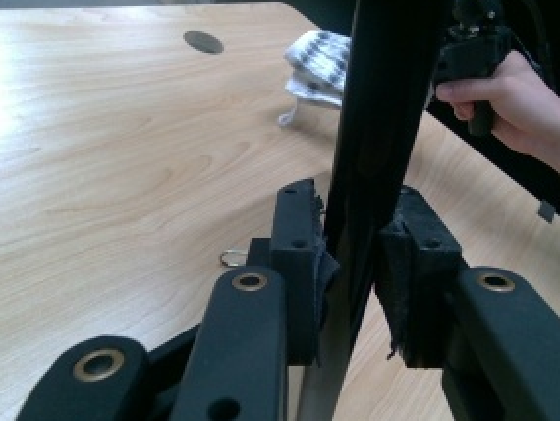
depth reading for the spot at (346, 408): 10.6 inches
depth reading for the spot at (399, 91): 2.9 inches
depth reading for the spot at (93, 172): 12.7 inches
depth reading for the spot at (79, 101): 14.5 inches
depth reading for the spot at (120, 16): 19.1 inches
